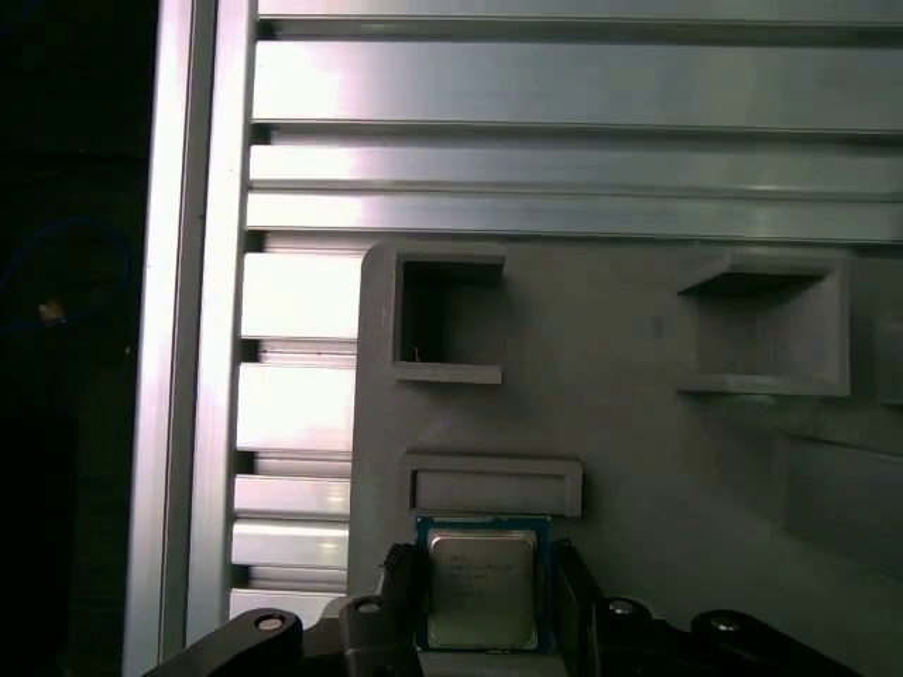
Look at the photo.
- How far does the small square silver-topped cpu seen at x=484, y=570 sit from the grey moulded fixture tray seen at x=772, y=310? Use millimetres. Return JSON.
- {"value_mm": 120}
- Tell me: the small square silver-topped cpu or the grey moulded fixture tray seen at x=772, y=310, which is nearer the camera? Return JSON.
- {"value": "small square silver-topped cpu"}
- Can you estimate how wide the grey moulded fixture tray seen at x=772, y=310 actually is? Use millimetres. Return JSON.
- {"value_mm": 46}
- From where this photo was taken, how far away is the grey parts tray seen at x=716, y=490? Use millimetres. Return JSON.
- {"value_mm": 186}
